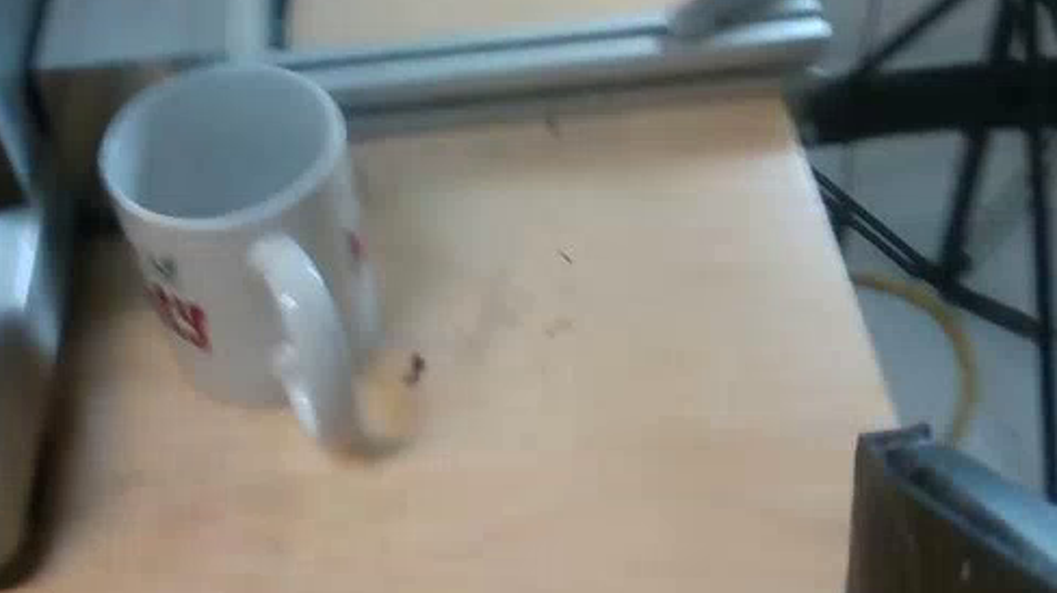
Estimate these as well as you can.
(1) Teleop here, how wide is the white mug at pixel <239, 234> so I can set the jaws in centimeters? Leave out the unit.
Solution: 7.7
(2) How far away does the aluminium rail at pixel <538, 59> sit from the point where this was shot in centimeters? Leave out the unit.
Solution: 55.7
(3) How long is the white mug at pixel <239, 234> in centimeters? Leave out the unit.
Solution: 12.3
